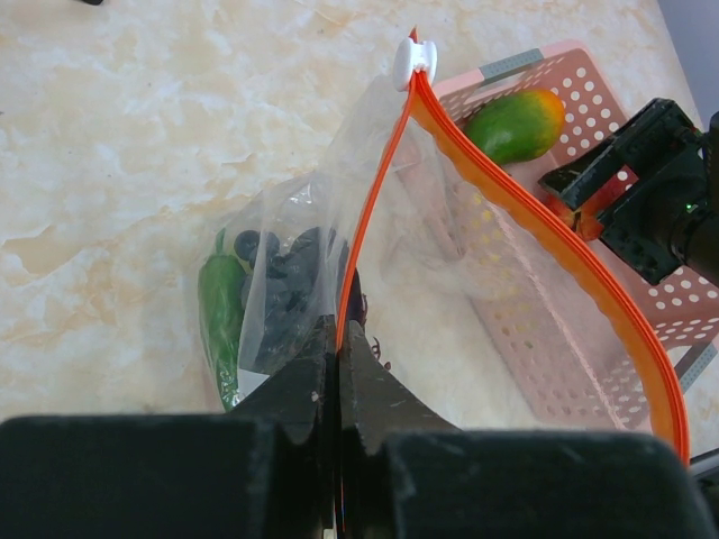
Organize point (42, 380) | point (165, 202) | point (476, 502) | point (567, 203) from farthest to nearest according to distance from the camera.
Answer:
point (567, 203)
point (165, 202)
point (42, 380)
point (476, 502)

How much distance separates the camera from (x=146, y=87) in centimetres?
34.9

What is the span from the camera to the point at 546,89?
482 mm

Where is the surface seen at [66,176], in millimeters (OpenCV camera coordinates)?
(-193, -61, 309)

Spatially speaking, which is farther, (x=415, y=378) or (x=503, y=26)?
(x=503, y=26)

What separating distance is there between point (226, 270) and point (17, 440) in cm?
25.8

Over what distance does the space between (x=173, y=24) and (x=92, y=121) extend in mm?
109

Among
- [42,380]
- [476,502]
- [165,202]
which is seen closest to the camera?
[476,502]

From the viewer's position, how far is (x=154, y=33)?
36.3cm

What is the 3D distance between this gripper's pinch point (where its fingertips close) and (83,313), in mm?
219

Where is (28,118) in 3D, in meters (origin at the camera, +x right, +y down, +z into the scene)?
(-0.219, -0.100, 0.308)

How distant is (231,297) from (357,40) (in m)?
0.29

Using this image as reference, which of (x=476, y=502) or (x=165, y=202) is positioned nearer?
(x=476, y=502)

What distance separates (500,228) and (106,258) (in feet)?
0.88

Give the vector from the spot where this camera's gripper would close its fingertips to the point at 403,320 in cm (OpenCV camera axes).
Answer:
(4.2, 2.2, 24.3)

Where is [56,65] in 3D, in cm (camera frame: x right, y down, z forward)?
(-21.1, -14.2, 32.5)

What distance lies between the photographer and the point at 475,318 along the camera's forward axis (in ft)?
1.39

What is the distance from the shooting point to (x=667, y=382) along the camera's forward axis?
0.505 ft

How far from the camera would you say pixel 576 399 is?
1.210 feet

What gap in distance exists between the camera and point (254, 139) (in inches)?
14.82

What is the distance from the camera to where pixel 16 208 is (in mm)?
291

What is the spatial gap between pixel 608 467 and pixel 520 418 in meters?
0.42

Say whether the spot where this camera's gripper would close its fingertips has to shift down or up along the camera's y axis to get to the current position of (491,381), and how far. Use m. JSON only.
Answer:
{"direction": "down", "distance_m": 0.075}

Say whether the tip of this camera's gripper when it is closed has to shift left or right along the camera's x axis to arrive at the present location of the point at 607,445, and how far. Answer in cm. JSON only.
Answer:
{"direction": "right", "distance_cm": 2.4}

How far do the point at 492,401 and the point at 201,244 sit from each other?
0.27 meters

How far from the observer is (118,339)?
0.30 meters

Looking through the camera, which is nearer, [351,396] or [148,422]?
[148,422]
